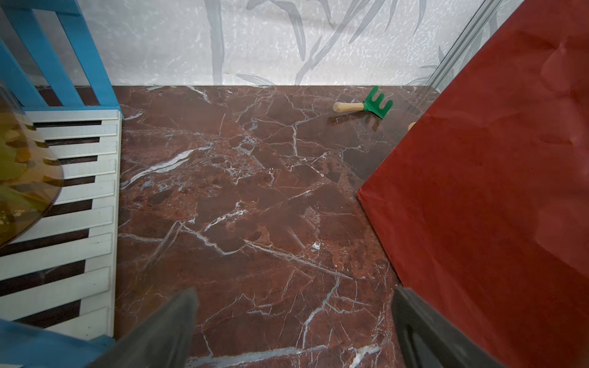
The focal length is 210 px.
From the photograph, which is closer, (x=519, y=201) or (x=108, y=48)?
(x=519, y=201)

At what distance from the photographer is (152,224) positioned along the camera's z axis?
0.232m

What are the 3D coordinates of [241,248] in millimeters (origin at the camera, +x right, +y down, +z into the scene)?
(-61, 72, 241)

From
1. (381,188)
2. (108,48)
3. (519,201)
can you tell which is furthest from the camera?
(108,48)

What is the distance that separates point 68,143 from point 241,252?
0.794 feet

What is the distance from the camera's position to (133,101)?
1.113 feet

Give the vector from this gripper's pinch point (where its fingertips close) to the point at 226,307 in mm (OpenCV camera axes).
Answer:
(-66, 65, 109)

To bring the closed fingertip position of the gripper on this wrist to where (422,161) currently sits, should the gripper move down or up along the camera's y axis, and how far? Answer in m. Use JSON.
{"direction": "up", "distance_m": 0.072}

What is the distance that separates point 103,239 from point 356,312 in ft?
0.878

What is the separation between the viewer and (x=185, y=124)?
0.336 meters

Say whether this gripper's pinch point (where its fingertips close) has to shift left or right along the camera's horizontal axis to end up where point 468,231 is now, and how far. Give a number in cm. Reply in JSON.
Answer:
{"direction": "right", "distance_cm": 16.3}

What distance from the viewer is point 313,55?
51.5 centimetres

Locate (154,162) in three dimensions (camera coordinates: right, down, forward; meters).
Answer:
(-0.188, -0.026, 0.281)

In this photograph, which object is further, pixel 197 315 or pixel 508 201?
pixel 197 315

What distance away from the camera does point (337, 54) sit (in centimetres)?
54.5

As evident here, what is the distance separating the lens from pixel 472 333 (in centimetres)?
19.8

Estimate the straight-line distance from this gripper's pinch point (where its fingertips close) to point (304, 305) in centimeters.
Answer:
14.7

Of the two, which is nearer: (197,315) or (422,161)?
(197,315)

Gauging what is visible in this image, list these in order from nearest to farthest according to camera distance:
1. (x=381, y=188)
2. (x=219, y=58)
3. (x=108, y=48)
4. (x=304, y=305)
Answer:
1. (x=304, y=305)
2. (x=381, y=188)
3. (x=108, y=48)
4. (x=219, y=58)

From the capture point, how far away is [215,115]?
14.50 inches

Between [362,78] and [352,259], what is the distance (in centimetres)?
56.4

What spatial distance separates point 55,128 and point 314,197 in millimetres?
337

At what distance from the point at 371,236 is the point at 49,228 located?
35.6 centimetres

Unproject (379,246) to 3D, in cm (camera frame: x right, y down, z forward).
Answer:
(12.1, 8.4, 29.2)

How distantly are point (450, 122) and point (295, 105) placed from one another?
0.315 meters

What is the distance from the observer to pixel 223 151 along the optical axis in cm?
32.3

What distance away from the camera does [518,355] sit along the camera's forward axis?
16.9 cm
